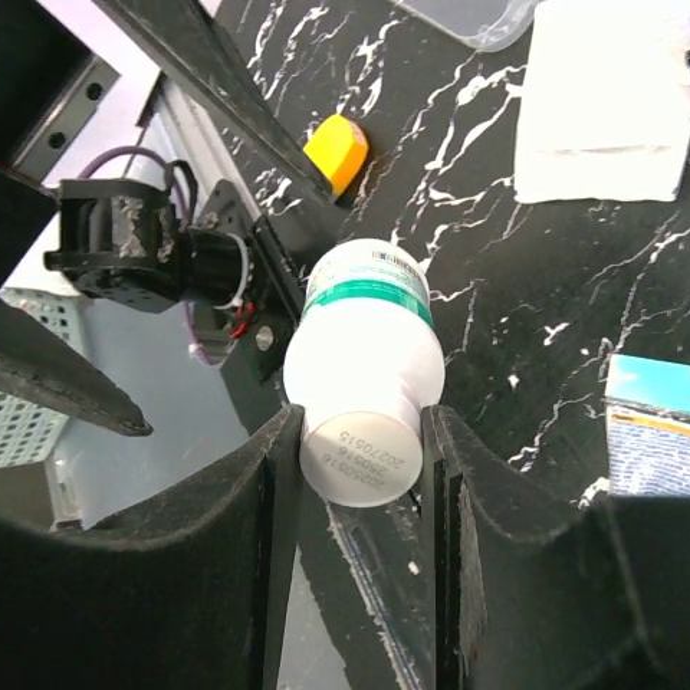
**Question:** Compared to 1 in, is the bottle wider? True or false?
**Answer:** true

